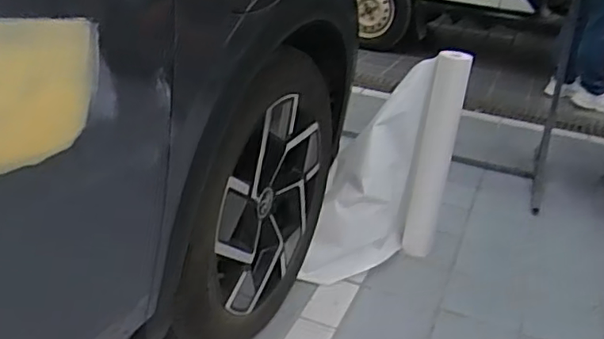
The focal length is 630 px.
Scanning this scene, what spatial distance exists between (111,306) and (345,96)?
2.996 ft

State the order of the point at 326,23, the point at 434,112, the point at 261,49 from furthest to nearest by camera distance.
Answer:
1. the point at 434,112
2. the point at 326,23
3. the point at 261,49

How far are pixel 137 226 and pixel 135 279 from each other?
88 millimetres

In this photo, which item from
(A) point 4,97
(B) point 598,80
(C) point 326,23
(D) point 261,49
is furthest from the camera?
(B) point 598,80

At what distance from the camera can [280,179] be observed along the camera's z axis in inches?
54.62

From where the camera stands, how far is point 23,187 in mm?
617

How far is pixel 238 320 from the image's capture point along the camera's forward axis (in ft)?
4.48

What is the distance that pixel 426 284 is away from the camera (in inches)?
66.68

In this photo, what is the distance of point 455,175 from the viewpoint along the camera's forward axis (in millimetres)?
2195

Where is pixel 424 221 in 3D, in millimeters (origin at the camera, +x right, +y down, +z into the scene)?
(349, 148, 1792)

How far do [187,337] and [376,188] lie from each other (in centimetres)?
71.0

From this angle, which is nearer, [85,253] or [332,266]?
[85,253]

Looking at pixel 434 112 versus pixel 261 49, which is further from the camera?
pixel 434 112

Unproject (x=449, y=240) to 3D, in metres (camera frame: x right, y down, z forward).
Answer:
(0.431, 0.207, 1.831)

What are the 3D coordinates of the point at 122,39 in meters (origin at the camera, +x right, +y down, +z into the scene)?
(-0.196, -0.141, 0.685)

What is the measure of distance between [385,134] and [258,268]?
1.679ft

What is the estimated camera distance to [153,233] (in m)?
0.88

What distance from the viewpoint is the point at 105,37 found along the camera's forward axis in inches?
26.31

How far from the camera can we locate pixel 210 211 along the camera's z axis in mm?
1074

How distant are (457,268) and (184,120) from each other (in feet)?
3.62

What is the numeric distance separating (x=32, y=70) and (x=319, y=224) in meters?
1.16

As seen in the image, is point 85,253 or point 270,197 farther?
point 270,197

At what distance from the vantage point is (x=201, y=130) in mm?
909
